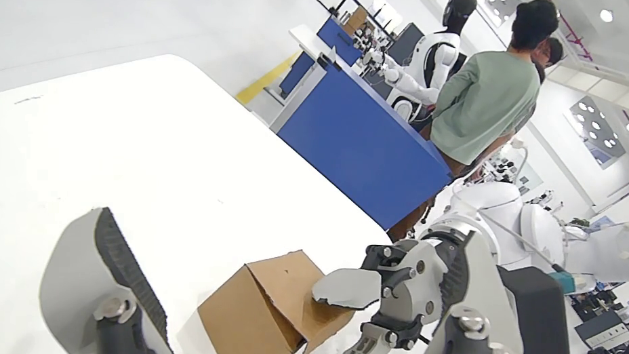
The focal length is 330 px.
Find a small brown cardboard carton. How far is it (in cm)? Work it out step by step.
Location: (261, 316)
Endpoints: (251, 263), (294, 352)
Size in the image = √((294 - 251)² + (352 - 263)²) = 99 px
True size ≈ 7.7 cm
Distance from the camera = focal length × true size / size in the image = 330 × 7.7 / 99 = 25.7 cm
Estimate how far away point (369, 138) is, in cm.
115.7
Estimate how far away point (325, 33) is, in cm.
265.1
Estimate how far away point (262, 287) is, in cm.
25.8
